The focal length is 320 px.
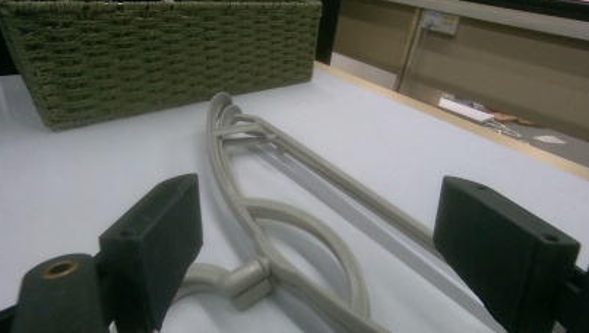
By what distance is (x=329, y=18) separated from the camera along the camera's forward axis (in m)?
1.181

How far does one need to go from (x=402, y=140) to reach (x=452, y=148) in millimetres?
60

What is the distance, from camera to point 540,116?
133.7 cm

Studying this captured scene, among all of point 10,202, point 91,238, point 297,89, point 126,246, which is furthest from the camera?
point 297,89

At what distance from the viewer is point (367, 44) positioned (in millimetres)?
1772

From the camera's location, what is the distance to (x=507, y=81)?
1.366 m

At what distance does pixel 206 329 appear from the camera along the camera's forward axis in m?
0.173

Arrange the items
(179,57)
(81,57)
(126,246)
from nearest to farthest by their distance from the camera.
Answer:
(126,246) → (81,57) → (179,57)

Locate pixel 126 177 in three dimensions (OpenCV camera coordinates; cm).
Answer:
(-14.9, 1.0, 27.7)

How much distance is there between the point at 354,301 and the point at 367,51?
180.4 cm

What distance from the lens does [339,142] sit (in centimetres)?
37.1

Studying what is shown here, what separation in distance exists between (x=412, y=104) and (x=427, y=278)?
39.5 centimetres

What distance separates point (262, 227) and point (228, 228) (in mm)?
25

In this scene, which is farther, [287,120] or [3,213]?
[287,120]

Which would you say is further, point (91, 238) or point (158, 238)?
point (91, 238)

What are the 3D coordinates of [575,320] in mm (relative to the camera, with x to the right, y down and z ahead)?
(54, 30, 62)

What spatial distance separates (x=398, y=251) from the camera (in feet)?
0.774

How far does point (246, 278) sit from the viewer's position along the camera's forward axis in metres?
0.177

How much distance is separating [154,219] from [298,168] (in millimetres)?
248

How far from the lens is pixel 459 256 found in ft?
0.290

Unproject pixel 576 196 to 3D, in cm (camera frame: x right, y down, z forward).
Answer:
(28.3, 3.0, 32.2)

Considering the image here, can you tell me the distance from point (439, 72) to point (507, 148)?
131.0cm
